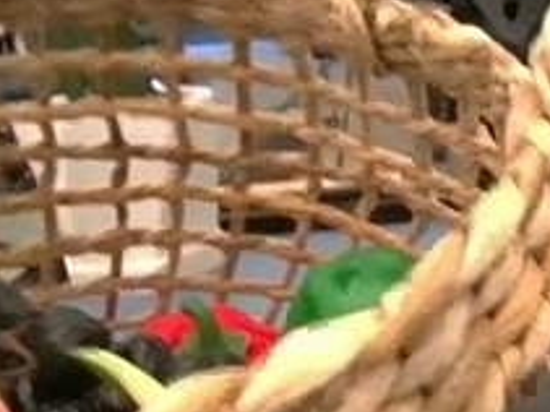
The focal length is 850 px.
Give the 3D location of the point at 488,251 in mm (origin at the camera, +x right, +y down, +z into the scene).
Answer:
(32, 7, 126)

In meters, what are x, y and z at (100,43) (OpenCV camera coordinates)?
(-0.060, -0.059, 0.341)

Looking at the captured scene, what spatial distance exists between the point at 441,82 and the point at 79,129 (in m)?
0.148

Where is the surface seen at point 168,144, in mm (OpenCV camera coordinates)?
(-38, -23, 348)

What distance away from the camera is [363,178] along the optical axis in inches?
12.76

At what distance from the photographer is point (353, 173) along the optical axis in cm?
32.6

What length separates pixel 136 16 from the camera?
0.325 m

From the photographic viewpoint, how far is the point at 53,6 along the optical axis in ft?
1.068

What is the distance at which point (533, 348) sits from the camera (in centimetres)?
13.4

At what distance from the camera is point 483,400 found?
124mm

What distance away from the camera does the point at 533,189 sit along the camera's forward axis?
0.142 m

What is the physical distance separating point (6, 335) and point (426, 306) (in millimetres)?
199

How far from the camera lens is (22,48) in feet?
1.128

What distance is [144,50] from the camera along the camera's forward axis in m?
0.340
